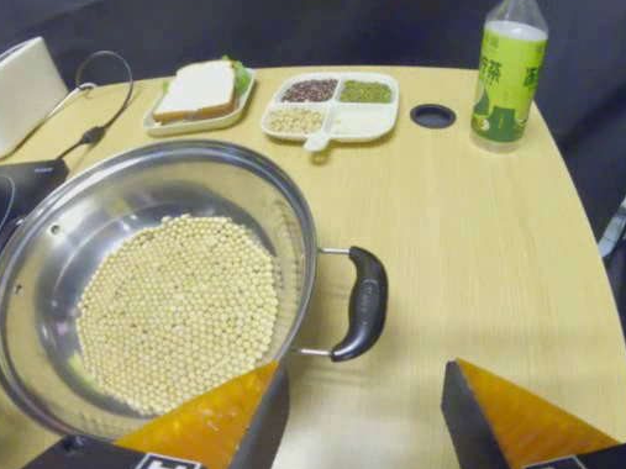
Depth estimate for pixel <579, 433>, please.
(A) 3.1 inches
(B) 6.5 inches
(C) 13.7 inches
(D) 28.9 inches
(A)
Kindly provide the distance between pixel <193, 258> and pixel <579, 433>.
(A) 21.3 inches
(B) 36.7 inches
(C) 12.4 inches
(C)
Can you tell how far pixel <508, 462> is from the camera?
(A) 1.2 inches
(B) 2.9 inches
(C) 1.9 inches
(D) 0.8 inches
(B)
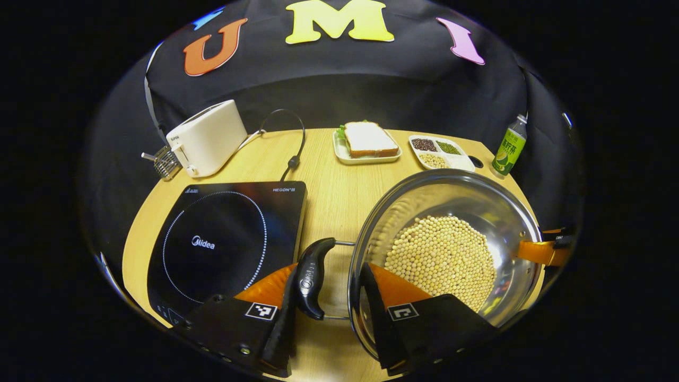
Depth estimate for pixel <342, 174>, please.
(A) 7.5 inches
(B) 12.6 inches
(B)
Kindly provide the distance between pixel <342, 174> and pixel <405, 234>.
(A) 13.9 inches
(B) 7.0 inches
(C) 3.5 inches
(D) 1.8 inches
(B)
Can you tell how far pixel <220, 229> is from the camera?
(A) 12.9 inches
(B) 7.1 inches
(B)
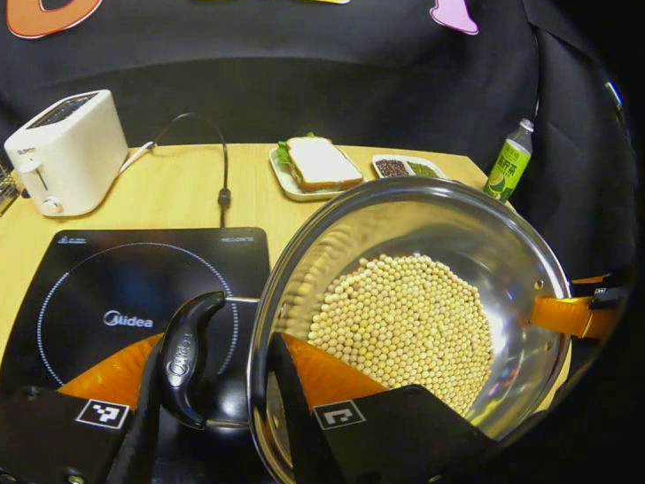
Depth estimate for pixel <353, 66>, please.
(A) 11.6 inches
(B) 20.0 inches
(B)
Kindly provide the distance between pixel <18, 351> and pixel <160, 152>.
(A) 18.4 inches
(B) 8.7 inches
(A)
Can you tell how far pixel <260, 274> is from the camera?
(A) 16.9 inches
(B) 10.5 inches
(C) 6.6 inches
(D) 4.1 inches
(B)
